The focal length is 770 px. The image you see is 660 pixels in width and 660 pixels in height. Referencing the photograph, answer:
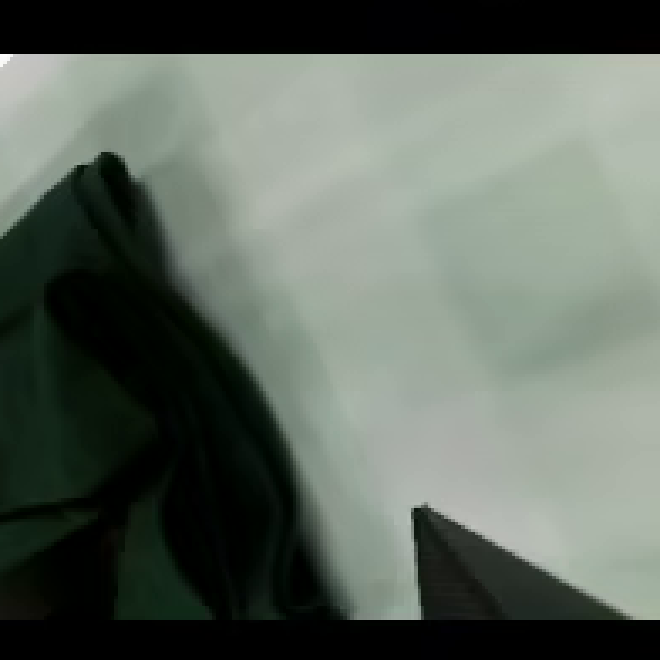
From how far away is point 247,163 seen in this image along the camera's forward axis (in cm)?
19.5

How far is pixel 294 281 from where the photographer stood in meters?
0.196

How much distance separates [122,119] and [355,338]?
3.55 inches

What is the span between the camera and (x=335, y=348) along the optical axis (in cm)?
19.4

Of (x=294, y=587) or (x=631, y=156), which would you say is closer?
(x=631, y=156)

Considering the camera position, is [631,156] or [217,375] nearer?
[631,156]

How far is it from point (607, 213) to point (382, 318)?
5.5 cm

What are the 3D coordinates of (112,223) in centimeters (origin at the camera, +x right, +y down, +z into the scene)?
(-5.8, -2.9, 20.5)

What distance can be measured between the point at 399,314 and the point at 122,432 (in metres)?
0.084

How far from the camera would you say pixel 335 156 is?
18.2 centimetres

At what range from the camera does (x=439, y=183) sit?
0.559 ft

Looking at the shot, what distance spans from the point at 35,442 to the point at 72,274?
56 millimetres

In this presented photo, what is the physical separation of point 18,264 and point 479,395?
0.454 ft

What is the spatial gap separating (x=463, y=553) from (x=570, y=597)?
0.088 feet

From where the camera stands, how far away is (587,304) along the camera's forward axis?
159mm

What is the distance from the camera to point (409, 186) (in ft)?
0.571

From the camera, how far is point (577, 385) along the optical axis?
0.164 metres

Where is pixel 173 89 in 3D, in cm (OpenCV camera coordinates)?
(-4.1, -6.2, 20.1)

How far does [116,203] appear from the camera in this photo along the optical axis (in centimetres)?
20.9

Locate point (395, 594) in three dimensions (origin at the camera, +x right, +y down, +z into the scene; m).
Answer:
(0.017, 0.069, 0.199)
